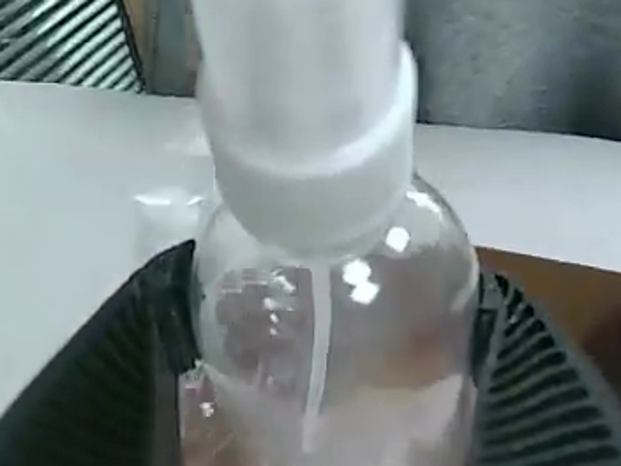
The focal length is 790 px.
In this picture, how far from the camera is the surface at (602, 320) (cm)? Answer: Around 29.6 centimetres.
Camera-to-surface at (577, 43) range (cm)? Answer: Around 39.5 centimetres.
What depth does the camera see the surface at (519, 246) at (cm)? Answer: Around 39.3 centimetres.
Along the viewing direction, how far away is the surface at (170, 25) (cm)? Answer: Around 51.7 centimetres.
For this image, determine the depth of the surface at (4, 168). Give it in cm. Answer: Around 51.0 centimetres.
